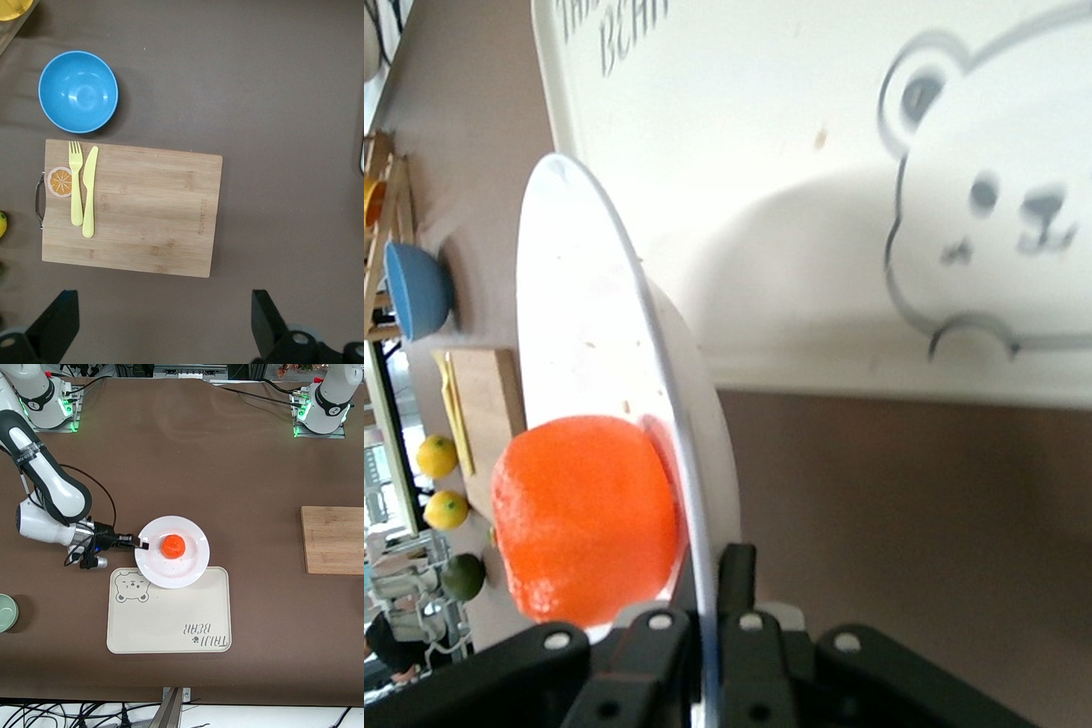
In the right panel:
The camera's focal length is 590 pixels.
foreground pick, the plate seen at [599, 334] vs the surface at [382, 183]: plate seen at [599, 334]
greater camera distance (the tray seen at [910, 182], the surface at [630, 34]): surface at [630, 34]
depth of the orange seen at [584, 517] (centimeters): 19.5
camera-to-surface at [584, 259] distance (centimeters): 25.1
depth at the surface at [819, 175] (centimeters): 22.4
